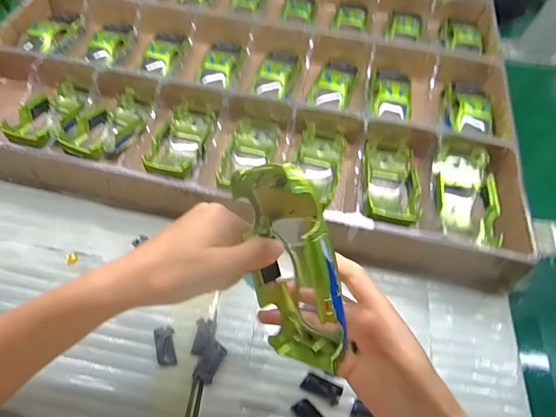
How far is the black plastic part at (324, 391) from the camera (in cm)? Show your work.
Opposite edges: (303, 379), (340, 398)
True size ≈ 3.6 cm
Size in pixels = sqrt((340 - 303)^2 + (398 - 379)^2) = 42 px
Focal length ≈ 370 px
Distance from the camera = focal length * true size / size in pixels = 370 * 3.6 / 42 = 31.7 cm
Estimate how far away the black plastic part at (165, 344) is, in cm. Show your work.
Opposite edges: (163, 326), (167, 366)
True size ≈ 3.7 cm
Size in pixels = sqrt((167 - 163)^2 + (366 - 326)^2) = 40 px
Distance from the camera = focal length * true size / size in pixels = 370 * 3.7 / 40 = 34.2 cm
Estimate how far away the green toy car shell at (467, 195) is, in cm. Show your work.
Opposite edges: (463, 145), (479, 245)
True size ≈ 10.9 cm
Size in pixels = sqrt((479 - 463)^2 + (245 - 145)^2) = 101 px
Distance from the camera = focal length * true size / size in pixels = 370 * 10.9 / 101 = 39.9 cm
